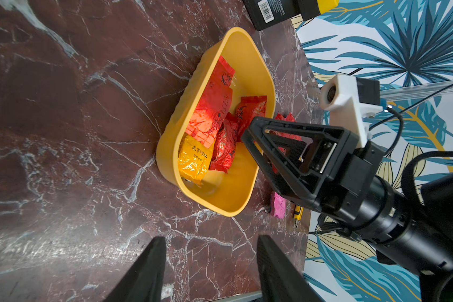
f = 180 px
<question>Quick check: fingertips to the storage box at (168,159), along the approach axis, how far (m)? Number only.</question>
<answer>0.101</answer>
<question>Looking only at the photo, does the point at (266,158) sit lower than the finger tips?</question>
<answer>no</answer>
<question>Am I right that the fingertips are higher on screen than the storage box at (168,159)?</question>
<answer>no</answer>
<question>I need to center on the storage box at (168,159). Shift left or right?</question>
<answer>left</answer>
